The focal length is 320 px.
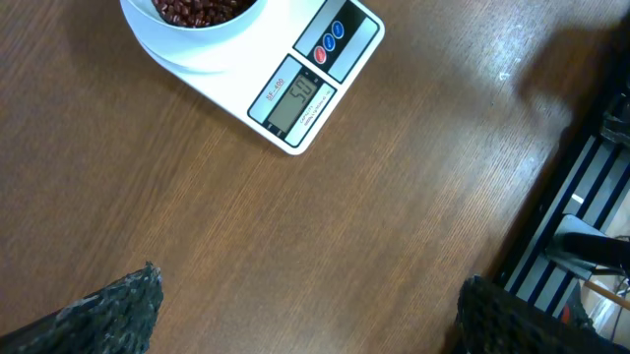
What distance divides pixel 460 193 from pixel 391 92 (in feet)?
0.396

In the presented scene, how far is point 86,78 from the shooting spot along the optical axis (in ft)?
0.988

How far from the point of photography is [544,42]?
0.323 metres

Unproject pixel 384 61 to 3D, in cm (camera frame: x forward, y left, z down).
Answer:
(31.4, -6.8, -11.5)

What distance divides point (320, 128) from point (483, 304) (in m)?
0.242

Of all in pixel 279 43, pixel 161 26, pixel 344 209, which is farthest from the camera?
pixel 344 209

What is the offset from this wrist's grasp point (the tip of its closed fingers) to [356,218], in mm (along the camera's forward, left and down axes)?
(215, -41, 6)

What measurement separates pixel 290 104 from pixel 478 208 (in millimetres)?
211

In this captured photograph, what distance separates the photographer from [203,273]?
0.994ft

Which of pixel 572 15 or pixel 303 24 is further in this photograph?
pixel 572 15

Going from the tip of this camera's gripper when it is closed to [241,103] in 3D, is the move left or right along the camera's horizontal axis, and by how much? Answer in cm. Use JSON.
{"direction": "left", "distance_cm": 6.5}

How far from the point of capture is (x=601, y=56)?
1.069 feet

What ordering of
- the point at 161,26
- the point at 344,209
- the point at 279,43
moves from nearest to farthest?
the point at 161,26
the point at 279,43
the point at 344,209

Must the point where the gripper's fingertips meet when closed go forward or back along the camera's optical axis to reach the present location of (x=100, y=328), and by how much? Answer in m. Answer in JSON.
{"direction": "back", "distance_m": 0.026}

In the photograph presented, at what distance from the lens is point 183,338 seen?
0.988ft

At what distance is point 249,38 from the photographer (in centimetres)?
27.0

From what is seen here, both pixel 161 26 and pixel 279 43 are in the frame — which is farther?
pixel 279 43

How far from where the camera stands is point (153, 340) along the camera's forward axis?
300 mm

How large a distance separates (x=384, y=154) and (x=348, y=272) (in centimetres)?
12.0

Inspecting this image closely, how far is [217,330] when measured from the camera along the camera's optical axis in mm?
303

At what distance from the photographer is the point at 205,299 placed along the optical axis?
0.303 metres

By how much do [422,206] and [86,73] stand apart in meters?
0.349

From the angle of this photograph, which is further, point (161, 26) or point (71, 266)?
point (71, 266)

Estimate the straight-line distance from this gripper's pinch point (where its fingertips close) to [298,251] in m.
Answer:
0.216

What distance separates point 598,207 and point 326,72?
0.291m

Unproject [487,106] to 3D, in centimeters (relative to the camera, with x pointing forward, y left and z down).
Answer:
(31.9, -17.3, -7.2)

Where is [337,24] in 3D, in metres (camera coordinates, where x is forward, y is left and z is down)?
(0.293, -0.020, -0.142)
